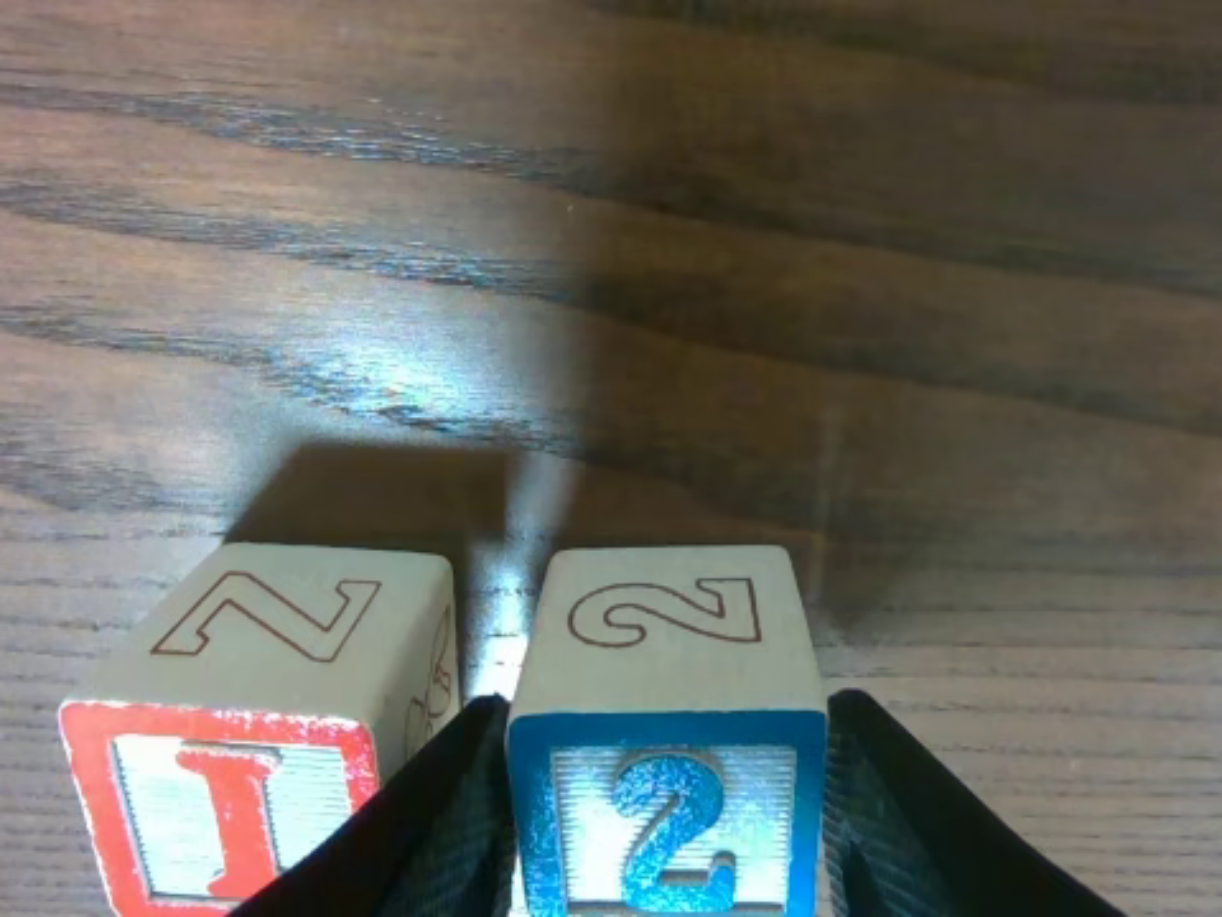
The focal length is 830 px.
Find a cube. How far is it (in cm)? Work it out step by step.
Position in the image: (670, 696)
Opposite edges: (507, 733), (825, 730)
Apparent span = √((825 − 507)² + (733 − 730)²) = 318 px
Real span ≈ 3.0 cm
Depth = focal length × real span / apparent span = 830 × 3.0 / 318 = 7.8 cm
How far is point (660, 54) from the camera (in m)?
0.081
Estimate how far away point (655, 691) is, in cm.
7.9
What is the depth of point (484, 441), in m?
0.097
